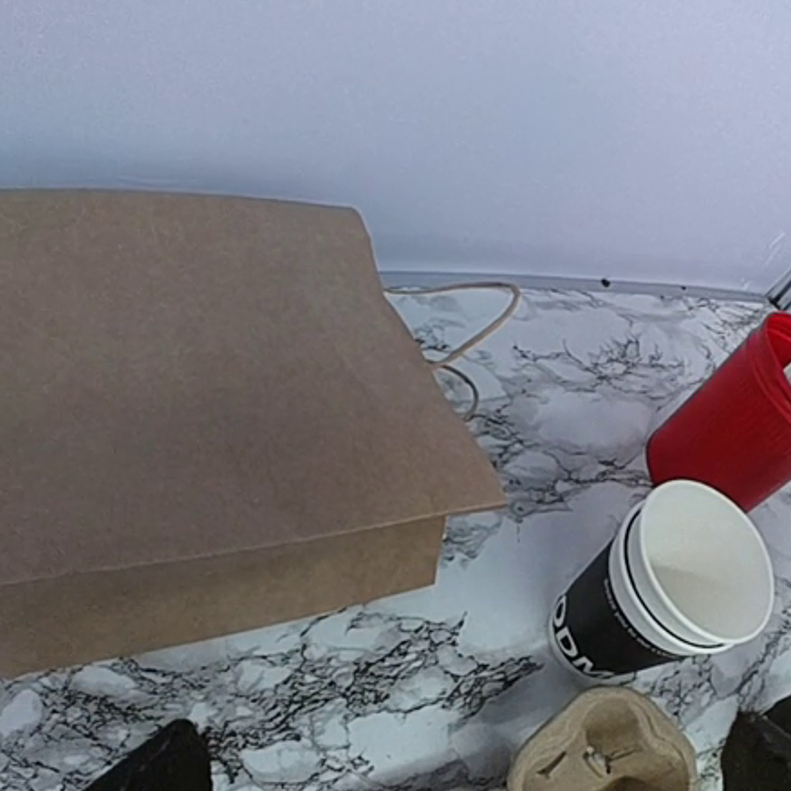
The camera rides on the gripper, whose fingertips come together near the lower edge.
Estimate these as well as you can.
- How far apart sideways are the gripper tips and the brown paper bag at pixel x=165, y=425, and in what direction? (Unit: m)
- 0.126 m left, more or less.
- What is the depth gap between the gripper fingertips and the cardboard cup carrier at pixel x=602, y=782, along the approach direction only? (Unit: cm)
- That'd be 14.4 cm.
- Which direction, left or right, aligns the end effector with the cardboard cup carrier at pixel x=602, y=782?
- Right, I think.
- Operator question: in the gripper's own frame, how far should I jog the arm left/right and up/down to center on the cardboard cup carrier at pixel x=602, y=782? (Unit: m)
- Move 0.085 m right and 0.232 m down.
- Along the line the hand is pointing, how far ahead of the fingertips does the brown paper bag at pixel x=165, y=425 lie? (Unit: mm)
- Around 156 mm to go.
